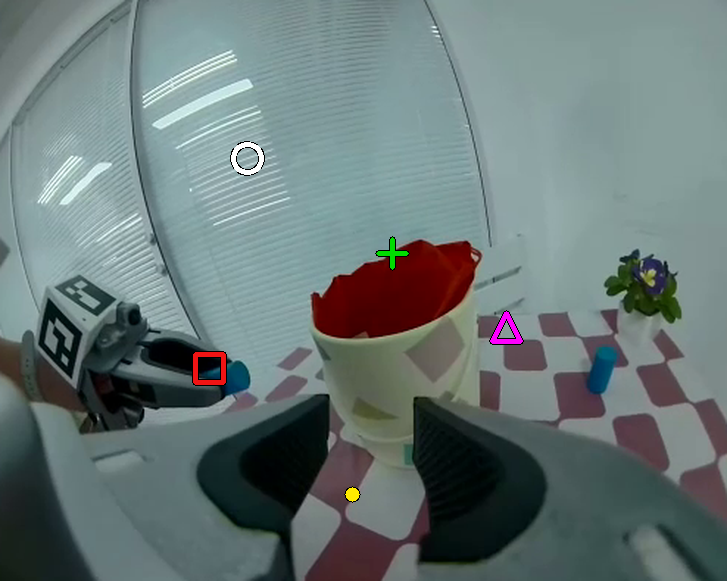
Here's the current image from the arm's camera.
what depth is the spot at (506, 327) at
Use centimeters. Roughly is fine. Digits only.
40
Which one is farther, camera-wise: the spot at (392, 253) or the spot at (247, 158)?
spot at (247, 158)
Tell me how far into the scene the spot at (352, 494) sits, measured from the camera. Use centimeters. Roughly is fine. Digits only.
20
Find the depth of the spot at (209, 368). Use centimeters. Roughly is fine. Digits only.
21
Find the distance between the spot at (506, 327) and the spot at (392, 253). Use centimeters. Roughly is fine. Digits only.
30
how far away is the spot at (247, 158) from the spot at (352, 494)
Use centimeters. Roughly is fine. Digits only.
79
